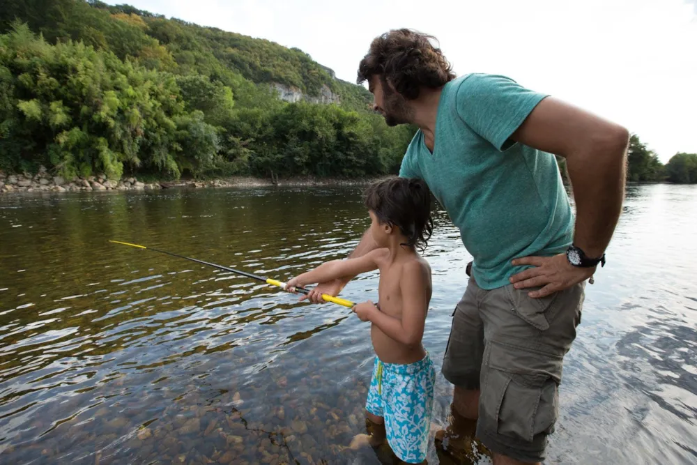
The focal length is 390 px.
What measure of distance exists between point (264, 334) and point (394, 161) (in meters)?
59.3

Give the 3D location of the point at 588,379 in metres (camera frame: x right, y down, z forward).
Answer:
(2.20, 1.34, 3.56)

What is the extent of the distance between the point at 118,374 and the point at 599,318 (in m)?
5.63

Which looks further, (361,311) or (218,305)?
(218,305)

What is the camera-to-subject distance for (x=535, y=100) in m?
1.39

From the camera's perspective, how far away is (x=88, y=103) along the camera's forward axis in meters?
33.8

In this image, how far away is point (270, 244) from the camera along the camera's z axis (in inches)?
392

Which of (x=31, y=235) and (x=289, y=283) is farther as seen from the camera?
(x=31, y=235)

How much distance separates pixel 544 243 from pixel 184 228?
12.1 m

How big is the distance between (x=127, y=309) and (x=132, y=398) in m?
2.37

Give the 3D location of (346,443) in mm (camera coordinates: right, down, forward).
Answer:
(-17, 1506, 2789)

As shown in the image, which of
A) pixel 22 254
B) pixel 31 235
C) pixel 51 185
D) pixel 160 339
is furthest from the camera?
pixel 51 185

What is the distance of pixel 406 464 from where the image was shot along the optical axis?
257 cm

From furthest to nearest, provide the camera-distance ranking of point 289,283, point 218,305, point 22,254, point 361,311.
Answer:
point 22,254 > point 218,305 > point 289,283 > point 361,311

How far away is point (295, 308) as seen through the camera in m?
5.46

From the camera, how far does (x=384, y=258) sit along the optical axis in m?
2.39

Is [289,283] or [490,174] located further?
[289,283]

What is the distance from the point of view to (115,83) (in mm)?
35906

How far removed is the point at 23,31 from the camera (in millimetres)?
37500

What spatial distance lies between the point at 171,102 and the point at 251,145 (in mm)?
12903

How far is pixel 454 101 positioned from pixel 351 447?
237 cm

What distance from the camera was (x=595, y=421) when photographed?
2973 millimetres

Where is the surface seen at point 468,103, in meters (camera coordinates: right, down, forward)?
(0.48, -0.52, 1.57)
